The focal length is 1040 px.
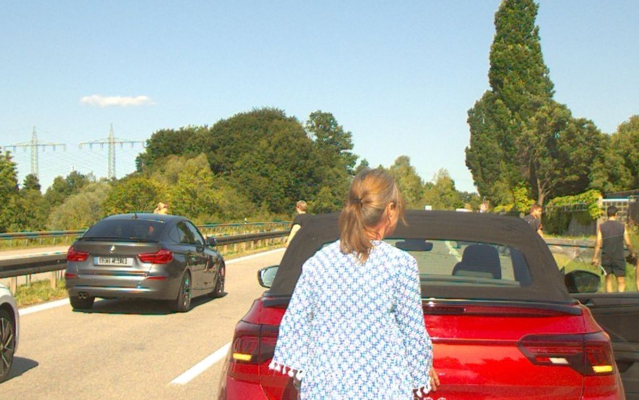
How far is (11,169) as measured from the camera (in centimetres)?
7094

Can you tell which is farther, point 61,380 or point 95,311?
point 95,311

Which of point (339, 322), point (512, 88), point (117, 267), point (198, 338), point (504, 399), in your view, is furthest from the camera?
point (512, 88)

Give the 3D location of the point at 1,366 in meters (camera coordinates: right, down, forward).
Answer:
(-2.82, 1.40, 9.11)

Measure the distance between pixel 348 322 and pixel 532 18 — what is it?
199 ft

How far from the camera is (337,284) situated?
367 cm

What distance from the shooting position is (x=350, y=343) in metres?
3.57

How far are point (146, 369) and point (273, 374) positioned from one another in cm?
630

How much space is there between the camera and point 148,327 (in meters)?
13.7

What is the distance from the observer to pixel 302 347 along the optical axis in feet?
12.3

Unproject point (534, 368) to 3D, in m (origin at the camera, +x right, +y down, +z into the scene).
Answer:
(0.83, 0.62, 4.08)

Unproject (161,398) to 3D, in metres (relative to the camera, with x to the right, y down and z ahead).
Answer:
(-1.32, 1.57, 8.60)

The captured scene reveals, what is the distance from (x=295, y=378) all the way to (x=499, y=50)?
58.8 metres

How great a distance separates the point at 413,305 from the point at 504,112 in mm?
58008

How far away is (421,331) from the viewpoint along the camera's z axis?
3.68 meters

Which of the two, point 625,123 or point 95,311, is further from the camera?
point 625,123

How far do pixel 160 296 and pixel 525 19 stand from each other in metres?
49.4

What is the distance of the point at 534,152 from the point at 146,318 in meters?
38.5

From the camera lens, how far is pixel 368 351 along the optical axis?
3.57m

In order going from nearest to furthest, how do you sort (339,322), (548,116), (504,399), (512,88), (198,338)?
(339,322) < (504,399) < (198,338) < (548,116) < (512,88)

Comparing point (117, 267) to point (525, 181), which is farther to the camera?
point (525, 181)

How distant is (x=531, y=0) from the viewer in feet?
203

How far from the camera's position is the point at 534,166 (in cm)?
5158
